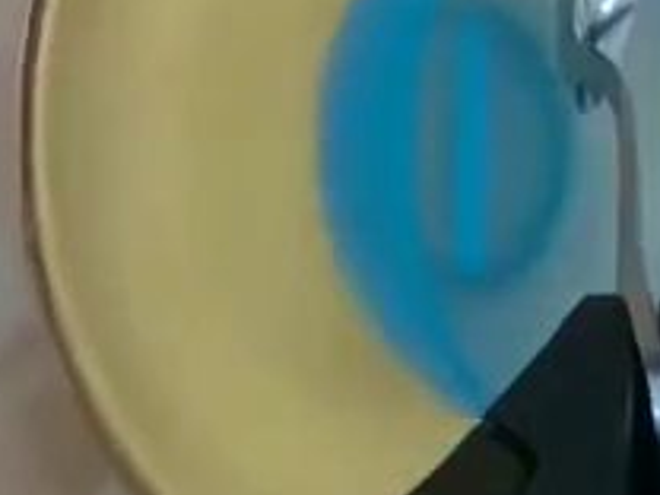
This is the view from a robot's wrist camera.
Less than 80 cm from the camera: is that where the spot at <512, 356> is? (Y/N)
Y

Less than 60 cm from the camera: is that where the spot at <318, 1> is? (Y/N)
Y

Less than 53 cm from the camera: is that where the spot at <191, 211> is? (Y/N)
Y

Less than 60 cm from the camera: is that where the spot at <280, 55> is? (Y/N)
Y

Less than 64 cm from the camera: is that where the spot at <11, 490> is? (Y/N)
Y

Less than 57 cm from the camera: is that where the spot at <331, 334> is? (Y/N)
Y

